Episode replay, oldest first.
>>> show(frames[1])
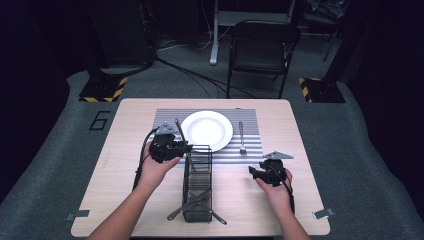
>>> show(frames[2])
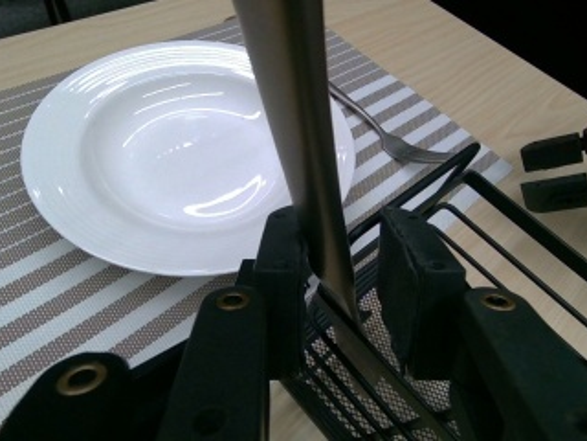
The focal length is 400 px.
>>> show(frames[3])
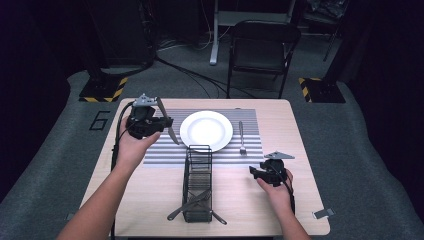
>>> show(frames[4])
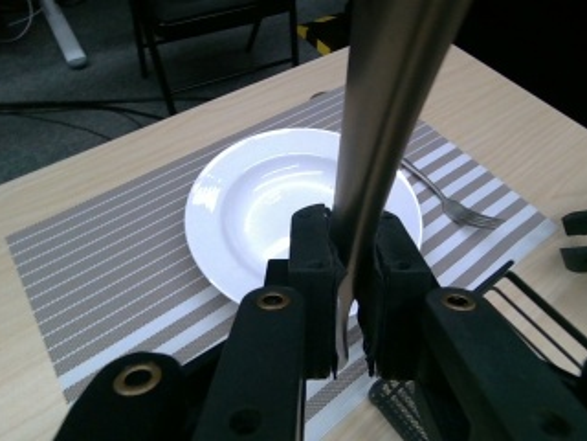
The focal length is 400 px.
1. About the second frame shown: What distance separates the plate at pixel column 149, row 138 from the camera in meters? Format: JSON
{"answer_m": 0.30}
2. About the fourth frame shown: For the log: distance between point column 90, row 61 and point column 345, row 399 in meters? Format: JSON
{"answer_m": 1.67}
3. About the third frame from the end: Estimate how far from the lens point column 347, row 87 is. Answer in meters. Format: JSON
{"answer_m": 0.38}
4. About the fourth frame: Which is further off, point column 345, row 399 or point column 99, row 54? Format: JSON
{"answer": "point column 99, row 54"}
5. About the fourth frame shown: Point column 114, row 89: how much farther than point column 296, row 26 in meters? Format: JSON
{"answer_m": 0.26}
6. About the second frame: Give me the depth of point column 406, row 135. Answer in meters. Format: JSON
{"answer_m": 0.35}
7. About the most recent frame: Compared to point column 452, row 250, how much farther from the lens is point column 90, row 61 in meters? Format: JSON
{"answer_m": 1.18}
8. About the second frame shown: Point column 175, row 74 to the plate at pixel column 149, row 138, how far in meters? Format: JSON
{"answer_m": 0.06}
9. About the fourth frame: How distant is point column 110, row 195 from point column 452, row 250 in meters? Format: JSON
{"answer_m": 0.34}
